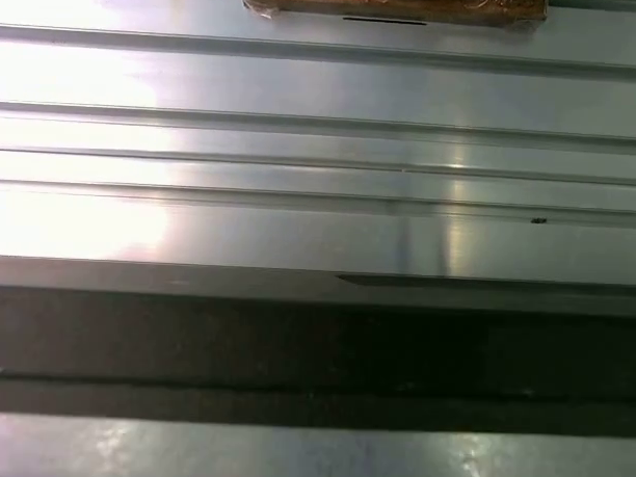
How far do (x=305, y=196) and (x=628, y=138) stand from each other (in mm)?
178

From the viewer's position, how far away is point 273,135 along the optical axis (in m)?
0.217

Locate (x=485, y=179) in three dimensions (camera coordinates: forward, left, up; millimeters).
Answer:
(222, -90, 32)

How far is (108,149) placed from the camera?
21.7 centimetres

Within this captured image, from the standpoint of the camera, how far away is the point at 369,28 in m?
0.219

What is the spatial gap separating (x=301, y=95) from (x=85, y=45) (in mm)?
116

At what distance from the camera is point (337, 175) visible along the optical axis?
0.721ft

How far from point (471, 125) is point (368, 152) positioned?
0.186 feet

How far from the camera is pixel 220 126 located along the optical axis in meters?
0.219

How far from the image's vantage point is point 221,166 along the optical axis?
21.8cm

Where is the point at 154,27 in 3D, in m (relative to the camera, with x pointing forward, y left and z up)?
(0.216, 0.085, 0.110)

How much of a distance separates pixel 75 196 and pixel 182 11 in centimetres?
11.2

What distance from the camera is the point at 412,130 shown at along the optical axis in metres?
0.219

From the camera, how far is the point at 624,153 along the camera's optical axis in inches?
8.82

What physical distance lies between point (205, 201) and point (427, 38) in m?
0.146

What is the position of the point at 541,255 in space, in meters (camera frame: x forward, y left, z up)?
(0.223, -0.122, -0.009)

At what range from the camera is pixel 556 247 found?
0.223 metres
